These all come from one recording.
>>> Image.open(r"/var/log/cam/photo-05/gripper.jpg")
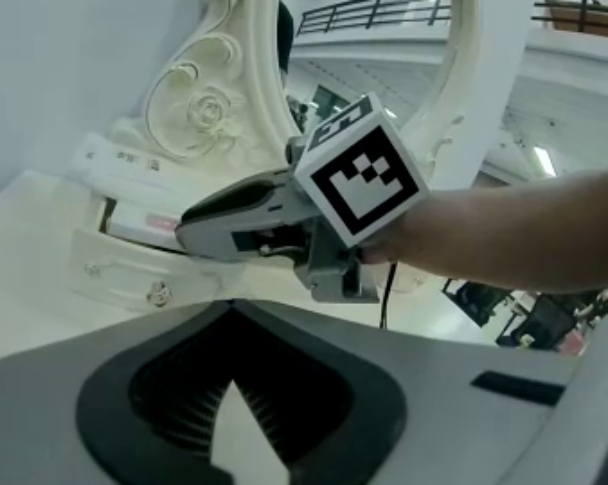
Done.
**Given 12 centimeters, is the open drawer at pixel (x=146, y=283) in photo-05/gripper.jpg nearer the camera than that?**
no

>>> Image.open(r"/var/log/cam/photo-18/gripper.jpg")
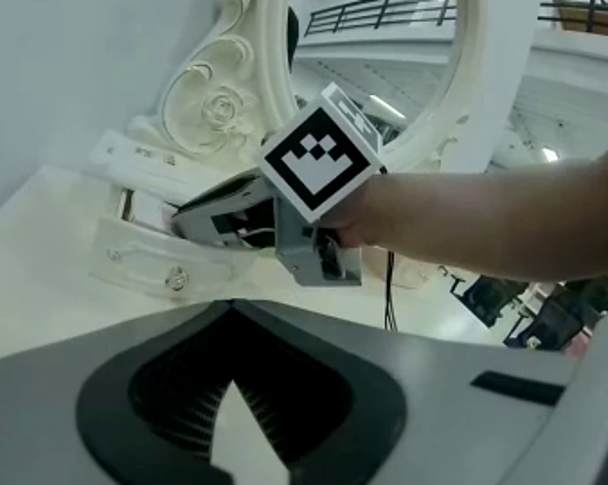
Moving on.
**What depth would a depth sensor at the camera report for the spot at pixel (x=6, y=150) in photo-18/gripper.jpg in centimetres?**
24.6

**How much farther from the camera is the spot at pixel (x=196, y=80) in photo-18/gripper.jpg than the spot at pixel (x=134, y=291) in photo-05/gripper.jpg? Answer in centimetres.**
9.4

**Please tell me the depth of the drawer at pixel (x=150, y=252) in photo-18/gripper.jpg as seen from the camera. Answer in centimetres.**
23.0

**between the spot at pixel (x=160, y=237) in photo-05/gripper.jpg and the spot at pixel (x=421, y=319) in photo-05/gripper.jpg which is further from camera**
spot at pixel (x=421, y=319) in photo-05/gripper.jpg

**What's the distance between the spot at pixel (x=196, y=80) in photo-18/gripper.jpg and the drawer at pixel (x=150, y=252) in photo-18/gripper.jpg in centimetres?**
25.6

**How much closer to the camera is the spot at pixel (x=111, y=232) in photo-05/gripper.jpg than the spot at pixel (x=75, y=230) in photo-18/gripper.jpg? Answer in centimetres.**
3.3

